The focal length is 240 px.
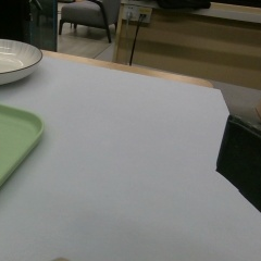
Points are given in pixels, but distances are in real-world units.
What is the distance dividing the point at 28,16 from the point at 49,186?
167.6cm

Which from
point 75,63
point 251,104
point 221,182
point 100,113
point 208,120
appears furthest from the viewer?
point 251,104

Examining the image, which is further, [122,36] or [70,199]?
[122,36]

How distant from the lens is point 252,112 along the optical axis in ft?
7.048

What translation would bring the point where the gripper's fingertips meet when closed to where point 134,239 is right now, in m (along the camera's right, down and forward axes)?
(0.013, 0.071, 0.057)

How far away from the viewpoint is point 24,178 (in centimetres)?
19.4

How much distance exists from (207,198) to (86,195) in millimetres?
104

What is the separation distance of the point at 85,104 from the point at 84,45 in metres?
2.971

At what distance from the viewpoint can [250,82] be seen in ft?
5.164

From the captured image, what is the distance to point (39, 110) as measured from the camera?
290 millimetres

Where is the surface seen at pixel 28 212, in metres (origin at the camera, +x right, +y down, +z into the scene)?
(-0.077, 0.062, 0.168)

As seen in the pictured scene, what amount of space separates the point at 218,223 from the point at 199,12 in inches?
56.32

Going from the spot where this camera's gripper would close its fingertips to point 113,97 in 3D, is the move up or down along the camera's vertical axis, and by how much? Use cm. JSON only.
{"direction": "up", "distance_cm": 5.6}

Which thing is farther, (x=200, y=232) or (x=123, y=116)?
(x=123, y=116)

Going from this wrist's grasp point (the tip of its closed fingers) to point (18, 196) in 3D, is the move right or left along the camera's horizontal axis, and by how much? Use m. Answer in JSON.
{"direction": "left", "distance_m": 0.079}

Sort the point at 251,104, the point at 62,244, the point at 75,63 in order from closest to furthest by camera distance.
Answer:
the point at 62,244
the point at 75,63
the point at 251,104

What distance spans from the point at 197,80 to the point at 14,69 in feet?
1.199

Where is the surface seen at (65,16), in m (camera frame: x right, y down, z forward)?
(-0.906, -1.596, 3.196)

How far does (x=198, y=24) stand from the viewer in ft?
4.743

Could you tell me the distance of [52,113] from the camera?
288 millimetres

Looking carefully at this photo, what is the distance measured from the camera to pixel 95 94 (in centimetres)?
35.3

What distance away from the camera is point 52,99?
321mm

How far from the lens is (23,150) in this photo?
7.95 inches

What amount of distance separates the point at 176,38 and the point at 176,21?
9.8 centimetres

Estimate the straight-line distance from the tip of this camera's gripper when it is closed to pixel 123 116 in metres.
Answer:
0.200

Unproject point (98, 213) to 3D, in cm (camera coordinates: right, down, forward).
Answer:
(-2.5, 6.4, 18.0)

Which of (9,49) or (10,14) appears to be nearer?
(9,49)
